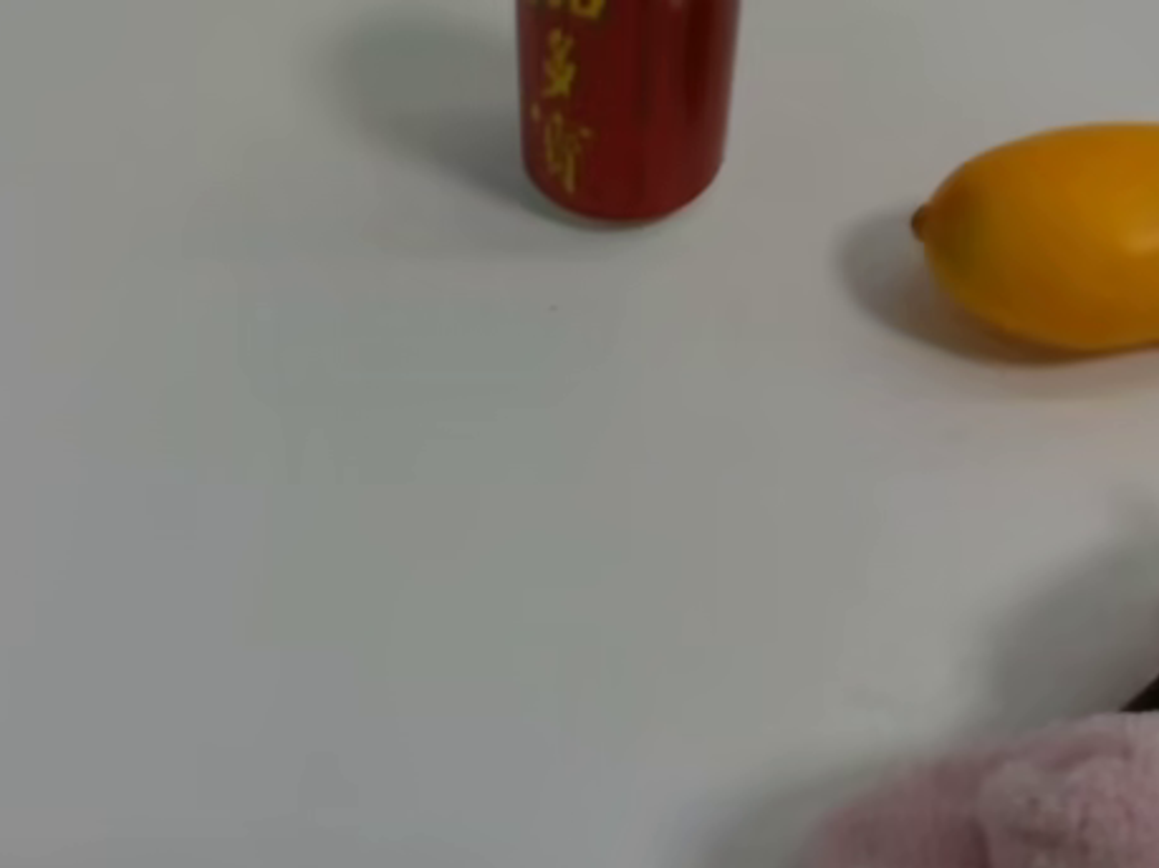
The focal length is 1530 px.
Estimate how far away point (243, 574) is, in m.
0.399
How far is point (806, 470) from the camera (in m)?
0.412
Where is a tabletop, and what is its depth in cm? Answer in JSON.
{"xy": [215, 632], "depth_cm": 38.8}
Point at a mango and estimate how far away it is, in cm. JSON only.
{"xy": [1127, 233], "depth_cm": 38.3}
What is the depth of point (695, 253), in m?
0.470
